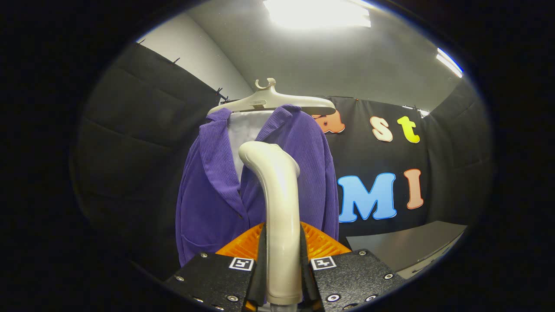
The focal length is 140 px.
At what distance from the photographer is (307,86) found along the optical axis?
228.5 centimetres

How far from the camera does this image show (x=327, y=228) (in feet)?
0.74

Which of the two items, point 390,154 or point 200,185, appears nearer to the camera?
point 200,185

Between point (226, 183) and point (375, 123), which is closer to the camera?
point (226, 183)

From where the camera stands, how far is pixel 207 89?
95.9 cm

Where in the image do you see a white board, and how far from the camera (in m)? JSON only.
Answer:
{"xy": [244, 129], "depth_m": 0.322}

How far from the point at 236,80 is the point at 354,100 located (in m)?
1.95

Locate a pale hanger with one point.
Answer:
[277,102]

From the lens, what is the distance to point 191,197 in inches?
10.19

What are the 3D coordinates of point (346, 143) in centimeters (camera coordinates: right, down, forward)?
(40.2, -13.1, 81.5)

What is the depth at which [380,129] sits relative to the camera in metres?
0.77

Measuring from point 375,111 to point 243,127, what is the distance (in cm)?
98.4

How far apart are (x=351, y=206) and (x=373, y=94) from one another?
2606 mm

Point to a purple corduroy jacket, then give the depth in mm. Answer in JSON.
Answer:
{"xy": [217, 190], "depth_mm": 228}

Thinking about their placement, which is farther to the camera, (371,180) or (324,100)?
(371,180)

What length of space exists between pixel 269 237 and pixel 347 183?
73.6 cm

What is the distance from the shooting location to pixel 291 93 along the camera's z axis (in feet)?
8.42

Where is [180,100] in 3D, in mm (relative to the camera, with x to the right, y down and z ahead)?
(-693, -477, 703)

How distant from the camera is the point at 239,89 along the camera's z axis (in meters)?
2.05

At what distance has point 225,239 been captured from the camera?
0.706ft
